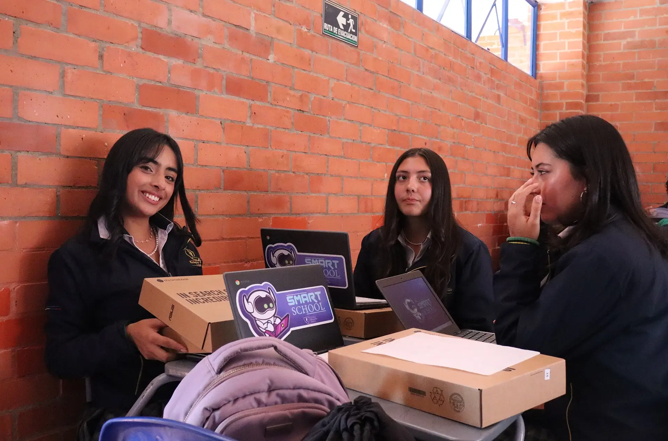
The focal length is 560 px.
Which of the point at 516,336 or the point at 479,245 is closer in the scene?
the point at 516,336

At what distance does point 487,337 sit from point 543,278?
0.91 feet

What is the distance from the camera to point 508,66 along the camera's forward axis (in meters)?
4.50

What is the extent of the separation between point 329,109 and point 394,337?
1.58 meters

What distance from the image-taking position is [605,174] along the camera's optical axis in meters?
1.45

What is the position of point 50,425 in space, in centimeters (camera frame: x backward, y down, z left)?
(-170, 62, 86)

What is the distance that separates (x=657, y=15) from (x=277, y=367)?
17.1ft

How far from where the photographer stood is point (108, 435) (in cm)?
78

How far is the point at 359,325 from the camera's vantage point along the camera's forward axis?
5.32ft

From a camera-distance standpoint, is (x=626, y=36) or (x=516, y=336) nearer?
(x=516, y=336)

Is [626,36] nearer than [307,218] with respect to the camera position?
No

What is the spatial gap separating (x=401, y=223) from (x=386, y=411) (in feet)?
4.74

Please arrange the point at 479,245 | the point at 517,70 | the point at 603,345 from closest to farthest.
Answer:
the point at 603,345
the point at 479,245
the point at 517,70

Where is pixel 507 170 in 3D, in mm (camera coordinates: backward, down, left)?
(-4504, -403, -1387)

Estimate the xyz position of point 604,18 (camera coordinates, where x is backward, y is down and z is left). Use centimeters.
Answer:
(-504, -181, -242)

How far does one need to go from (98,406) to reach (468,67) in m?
3.19

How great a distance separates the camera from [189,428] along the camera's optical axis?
0.73 m

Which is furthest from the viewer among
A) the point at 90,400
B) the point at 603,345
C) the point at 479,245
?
the point at 479,245

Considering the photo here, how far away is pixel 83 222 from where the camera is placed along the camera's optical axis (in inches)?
68.4

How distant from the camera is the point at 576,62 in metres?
4.96

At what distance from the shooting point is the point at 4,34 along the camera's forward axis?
154cm

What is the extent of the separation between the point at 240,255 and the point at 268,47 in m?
0.87

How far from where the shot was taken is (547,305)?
4.46ft
